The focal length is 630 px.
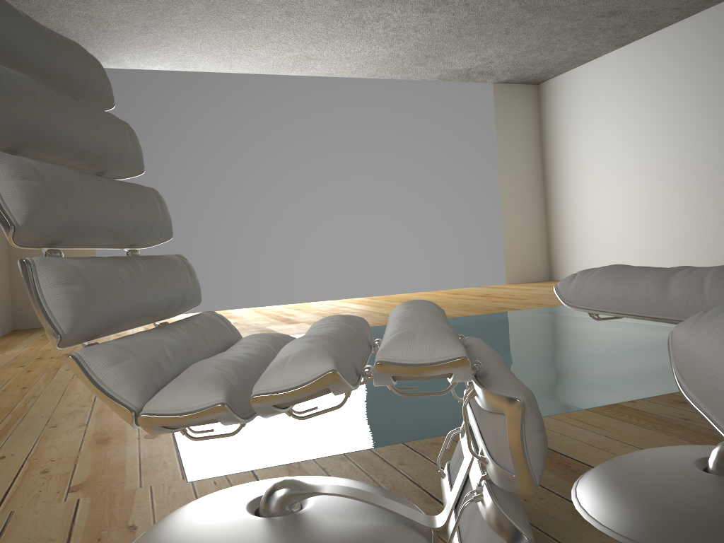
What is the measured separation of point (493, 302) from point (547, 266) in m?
2.75

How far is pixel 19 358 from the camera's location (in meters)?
3.73

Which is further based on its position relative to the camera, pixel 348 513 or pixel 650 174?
pixel 650 174

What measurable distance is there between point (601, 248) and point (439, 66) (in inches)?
106

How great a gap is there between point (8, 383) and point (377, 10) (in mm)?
3813

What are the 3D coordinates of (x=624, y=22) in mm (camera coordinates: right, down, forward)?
(2417, -2114, 5768)

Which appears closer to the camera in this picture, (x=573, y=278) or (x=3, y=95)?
(x=3, y=95)

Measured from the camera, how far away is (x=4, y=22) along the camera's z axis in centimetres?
99

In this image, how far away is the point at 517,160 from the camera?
7.71m

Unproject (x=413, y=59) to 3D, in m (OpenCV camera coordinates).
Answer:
(0.53, -1.99, 6.46)

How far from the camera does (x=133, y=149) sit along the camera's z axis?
131cm

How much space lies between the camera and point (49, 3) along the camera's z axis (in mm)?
4551

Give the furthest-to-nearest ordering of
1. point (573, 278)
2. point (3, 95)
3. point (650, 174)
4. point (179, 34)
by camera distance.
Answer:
point (650, 174) > point (179, 34) > point (573, 278) > point (3, 95)

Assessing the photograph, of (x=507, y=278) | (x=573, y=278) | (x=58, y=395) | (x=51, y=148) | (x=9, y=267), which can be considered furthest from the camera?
(x=507, y=278)

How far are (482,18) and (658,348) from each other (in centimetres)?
366

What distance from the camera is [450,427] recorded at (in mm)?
1723

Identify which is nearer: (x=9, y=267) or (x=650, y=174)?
(x=9, y=267)

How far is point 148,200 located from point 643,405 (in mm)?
1472

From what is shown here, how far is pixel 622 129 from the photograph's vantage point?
21.5 feet

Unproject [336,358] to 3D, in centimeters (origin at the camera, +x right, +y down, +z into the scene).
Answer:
(-3, 14, 85)

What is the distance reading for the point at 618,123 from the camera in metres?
6.62

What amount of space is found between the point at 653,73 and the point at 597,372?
16.0 feet

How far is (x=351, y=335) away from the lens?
1.09 meters
